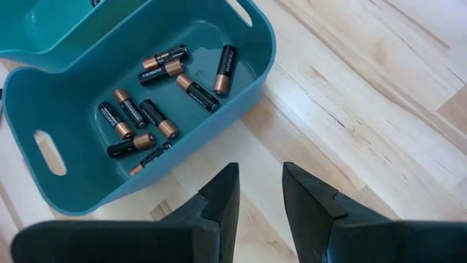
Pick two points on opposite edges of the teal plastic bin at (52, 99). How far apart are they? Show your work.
Actual span ~ 20.6 cm
Edge pixels: (25, 157), (271, 29)
Span in pixels = sqrt((271 - 25)**2 + (157 - 29)**2) = 277 px
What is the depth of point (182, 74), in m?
0.24
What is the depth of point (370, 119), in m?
0.21
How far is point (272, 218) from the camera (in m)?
0.21
